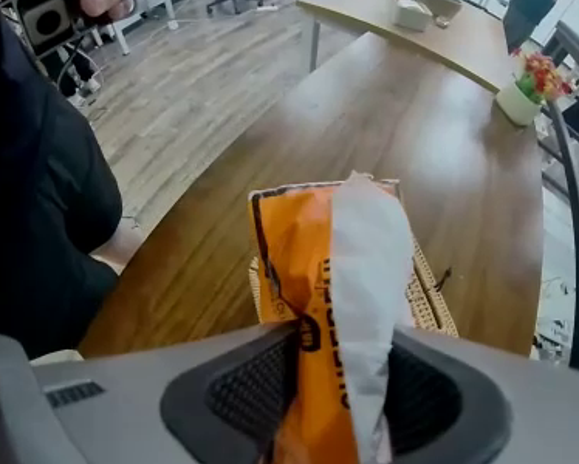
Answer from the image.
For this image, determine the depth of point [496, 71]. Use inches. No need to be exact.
20
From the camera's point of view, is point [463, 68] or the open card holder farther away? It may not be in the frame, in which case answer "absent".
absent
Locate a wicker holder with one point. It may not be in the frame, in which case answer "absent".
[434, 296]
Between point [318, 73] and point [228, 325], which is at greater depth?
point [318, 73]
